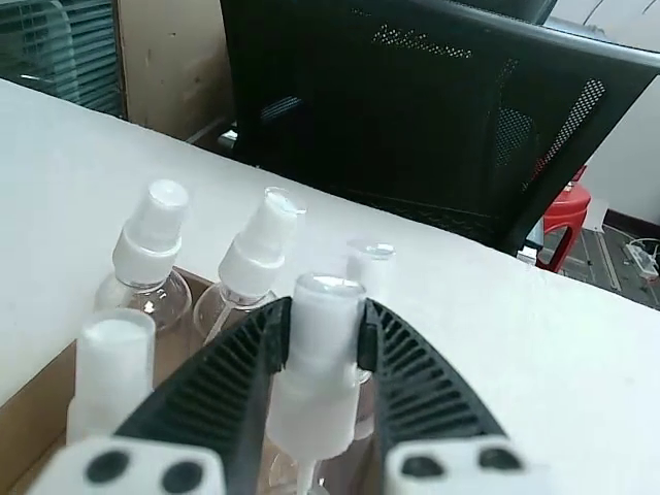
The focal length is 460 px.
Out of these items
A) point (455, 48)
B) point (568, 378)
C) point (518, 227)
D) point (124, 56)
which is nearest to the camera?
point (568, 378)

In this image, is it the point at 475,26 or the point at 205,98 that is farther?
the point at 205,98

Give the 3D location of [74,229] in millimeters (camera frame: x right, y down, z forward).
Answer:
(-200, -14, 355)

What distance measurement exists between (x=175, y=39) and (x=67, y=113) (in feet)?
2.493

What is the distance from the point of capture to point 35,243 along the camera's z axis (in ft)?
1.098

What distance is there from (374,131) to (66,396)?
16.27 inches

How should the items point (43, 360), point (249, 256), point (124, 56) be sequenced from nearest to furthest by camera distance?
point (249, 256) < point (43, 360) < point (124, 56)

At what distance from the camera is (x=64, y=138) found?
449mm

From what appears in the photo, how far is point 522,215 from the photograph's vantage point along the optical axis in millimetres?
579

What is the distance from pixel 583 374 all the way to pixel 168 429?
341 millimetres

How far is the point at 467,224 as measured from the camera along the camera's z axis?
2.009ft

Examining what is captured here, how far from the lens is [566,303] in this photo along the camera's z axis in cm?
40.6

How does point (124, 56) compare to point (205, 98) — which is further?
point (205, 98)

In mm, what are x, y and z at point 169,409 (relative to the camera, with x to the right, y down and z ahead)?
(-32, 31, 90)

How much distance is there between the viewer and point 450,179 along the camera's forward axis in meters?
0.568

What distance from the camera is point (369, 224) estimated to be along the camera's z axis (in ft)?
1.443

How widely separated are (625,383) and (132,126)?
51.1 cm

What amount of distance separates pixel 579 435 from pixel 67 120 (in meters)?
0.530

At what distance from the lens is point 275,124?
59.0 cm

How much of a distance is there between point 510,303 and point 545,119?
19.6cm

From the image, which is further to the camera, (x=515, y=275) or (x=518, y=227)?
(x=518, y=227)

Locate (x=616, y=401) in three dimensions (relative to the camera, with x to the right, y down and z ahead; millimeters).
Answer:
(197, 109, 330)

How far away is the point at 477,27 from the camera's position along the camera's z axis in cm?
39.1
